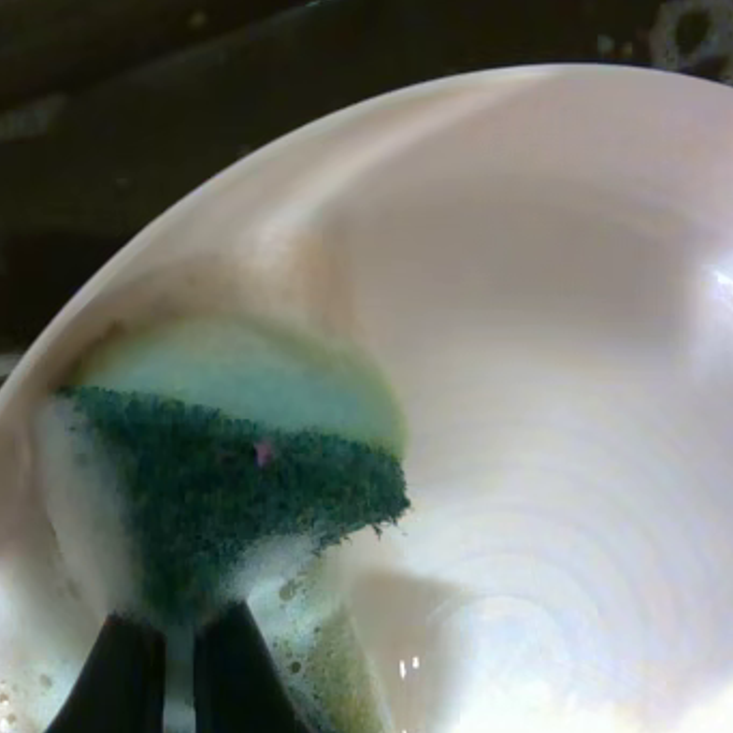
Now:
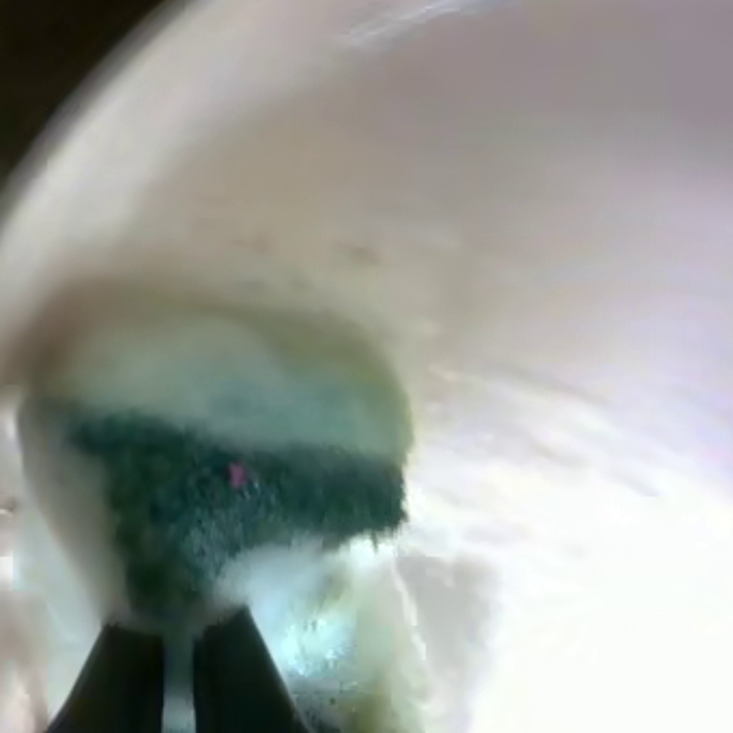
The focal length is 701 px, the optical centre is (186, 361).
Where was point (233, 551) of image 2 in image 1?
moved
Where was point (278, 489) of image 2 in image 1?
moved
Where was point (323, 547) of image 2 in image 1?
moved
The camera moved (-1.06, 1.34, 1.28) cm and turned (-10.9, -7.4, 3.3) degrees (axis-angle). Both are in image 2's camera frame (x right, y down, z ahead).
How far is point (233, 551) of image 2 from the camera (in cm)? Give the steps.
Match in image 1: it moved, so can't triangulate
Depth ≈ 9.0 cm
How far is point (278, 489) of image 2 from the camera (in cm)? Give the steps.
Match in image 1: it moved, so can't triangulate
Depth ≈ 9.2 cm
